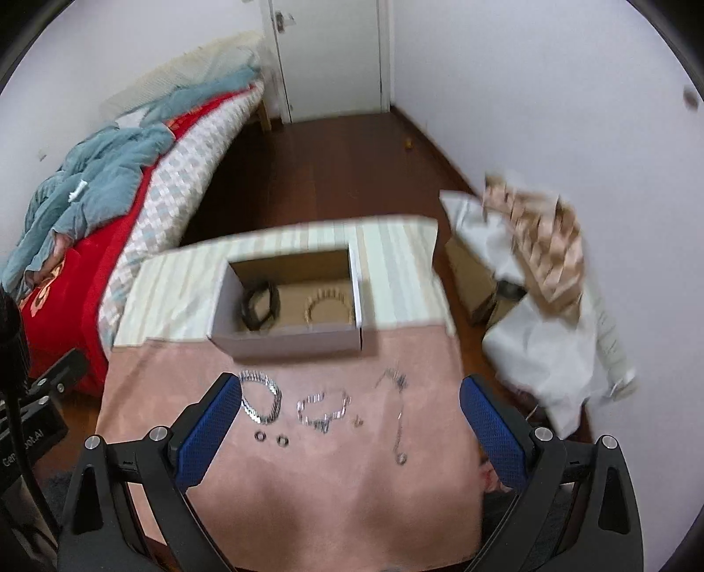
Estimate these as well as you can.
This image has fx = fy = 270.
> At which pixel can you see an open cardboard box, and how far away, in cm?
[291, 339], 30.3 cm
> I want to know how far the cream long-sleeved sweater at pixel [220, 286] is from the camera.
This photo doesn't show any cream long-sleeved sweater.
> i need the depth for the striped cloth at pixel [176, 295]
~41.8 cm
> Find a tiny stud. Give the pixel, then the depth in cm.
[357, 421], 29.7 cm
